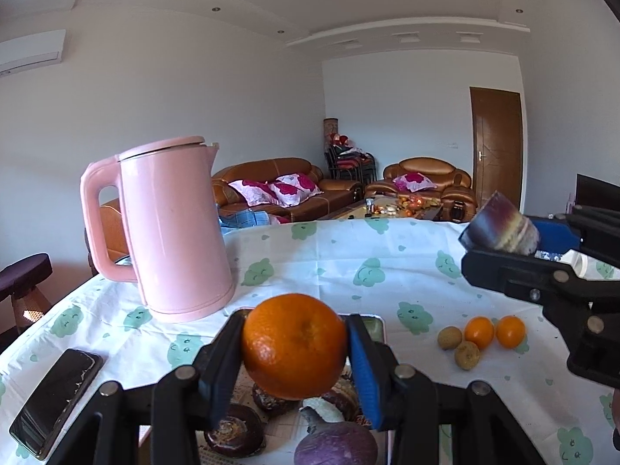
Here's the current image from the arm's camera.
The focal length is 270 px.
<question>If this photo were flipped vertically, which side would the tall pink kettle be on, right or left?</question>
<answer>Left</answer>
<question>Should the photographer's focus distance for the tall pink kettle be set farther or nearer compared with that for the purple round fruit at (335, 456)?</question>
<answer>Farther</answer>
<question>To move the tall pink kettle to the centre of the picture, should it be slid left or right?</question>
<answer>Right</answer>
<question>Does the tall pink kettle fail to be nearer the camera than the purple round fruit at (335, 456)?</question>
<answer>Yes</answer>
